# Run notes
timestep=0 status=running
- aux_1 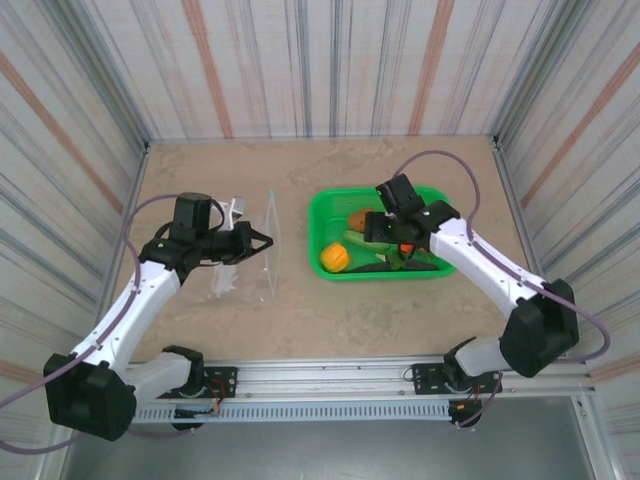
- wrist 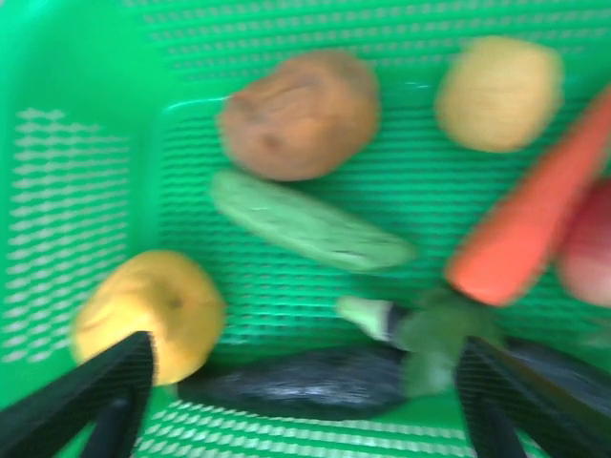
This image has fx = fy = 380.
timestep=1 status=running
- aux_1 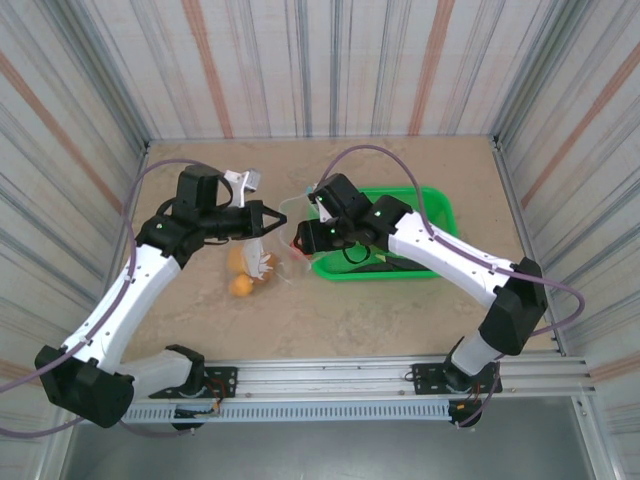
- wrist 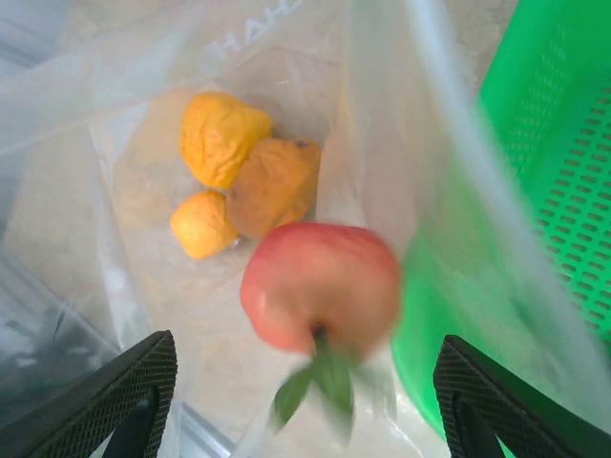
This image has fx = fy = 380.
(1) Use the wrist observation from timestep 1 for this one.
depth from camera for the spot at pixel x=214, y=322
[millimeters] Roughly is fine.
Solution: 350mm
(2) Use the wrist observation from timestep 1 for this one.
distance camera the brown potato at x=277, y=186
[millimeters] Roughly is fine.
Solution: 256mm
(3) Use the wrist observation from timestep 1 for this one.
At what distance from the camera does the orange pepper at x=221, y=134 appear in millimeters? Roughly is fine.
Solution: 274mm
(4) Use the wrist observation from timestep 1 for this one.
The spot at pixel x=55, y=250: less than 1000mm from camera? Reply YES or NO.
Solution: YES
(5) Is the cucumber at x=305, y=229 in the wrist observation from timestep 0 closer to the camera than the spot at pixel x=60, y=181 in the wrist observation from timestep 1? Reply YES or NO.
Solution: YES
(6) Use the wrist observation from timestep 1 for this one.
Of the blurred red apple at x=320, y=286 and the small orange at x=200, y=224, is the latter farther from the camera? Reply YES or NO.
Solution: YES
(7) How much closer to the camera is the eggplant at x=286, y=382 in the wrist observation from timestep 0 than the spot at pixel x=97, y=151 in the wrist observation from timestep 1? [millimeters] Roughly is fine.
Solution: 228mm
